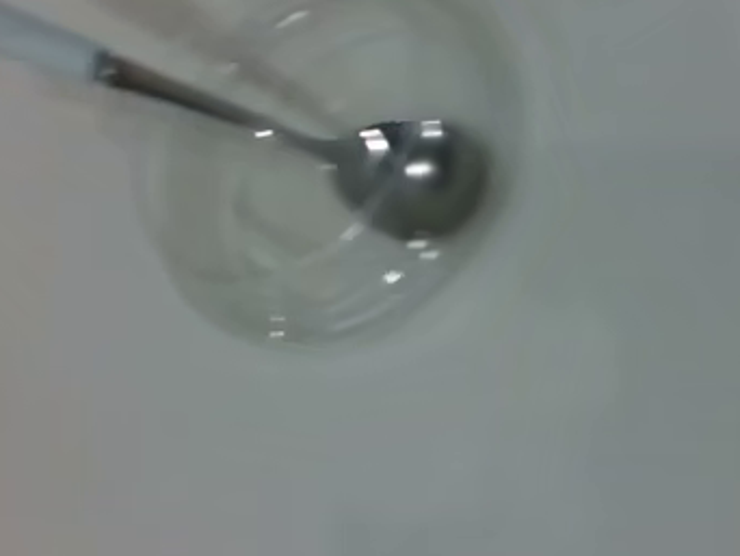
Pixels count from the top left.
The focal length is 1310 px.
Could you estimate how far the spot at pixel (141, 550) is from the camera? [millimeters] A rough figure will do. Roughly 289 mm
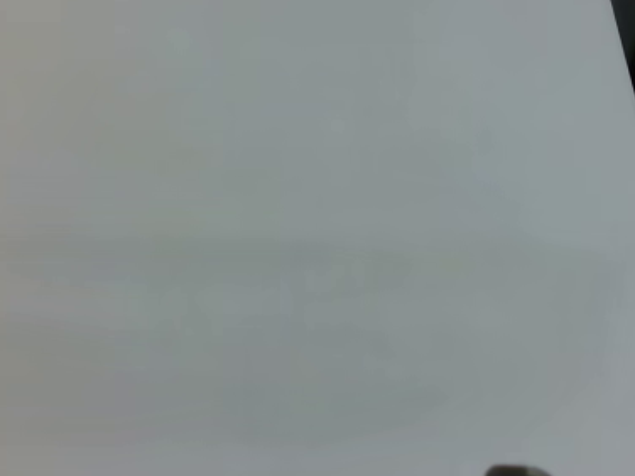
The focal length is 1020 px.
Could you estimate how far the spot at pixel (7, 4) is from the camera? [millimeters] A rough figure will do. Roughly 612 mm
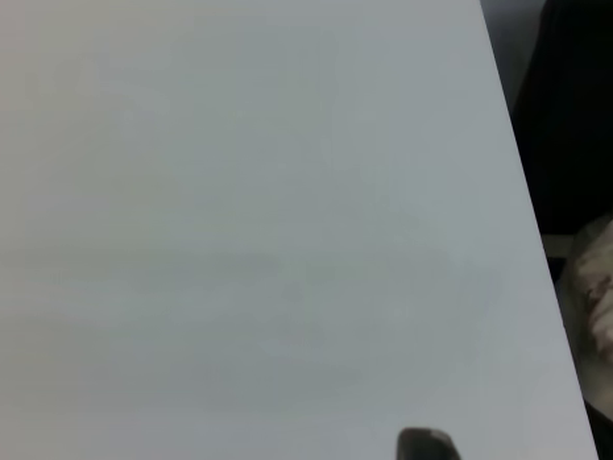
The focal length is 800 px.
Could you estimate how far the spot at pixel (120, 75) is from the camera? [millimeters] A rough figure will do. Roughly 615 mm
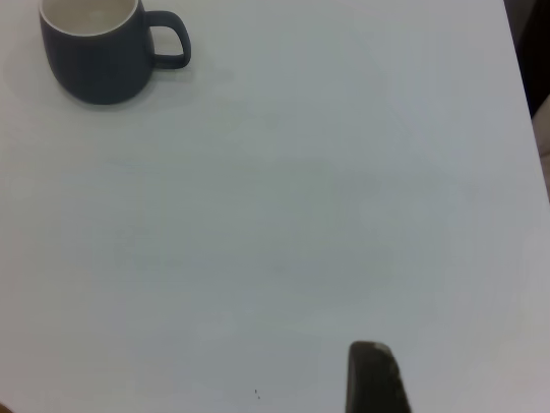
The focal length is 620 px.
Could you estimate how far the spot at pixel (380, 328) is from the camera? [millimeters] A rough figure will do. Roughly 480 mm
